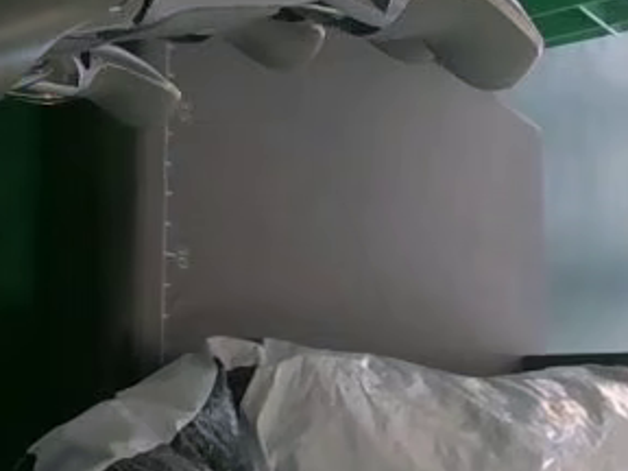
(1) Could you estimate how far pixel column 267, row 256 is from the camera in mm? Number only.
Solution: 308
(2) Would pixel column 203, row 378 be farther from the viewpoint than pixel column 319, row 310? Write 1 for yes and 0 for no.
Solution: 0
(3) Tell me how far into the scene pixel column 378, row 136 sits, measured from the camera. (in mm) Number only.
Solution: 382
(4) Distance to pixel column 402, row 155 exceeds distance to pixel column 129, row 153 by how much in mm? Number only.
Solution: 137
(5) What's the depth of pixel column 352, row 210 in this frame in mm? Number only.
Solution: 358
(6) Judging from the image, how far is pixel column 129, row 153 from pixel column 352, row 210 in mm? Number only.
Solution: 118
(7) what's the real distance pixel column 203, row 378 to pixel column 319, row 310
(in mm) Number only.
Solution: 103
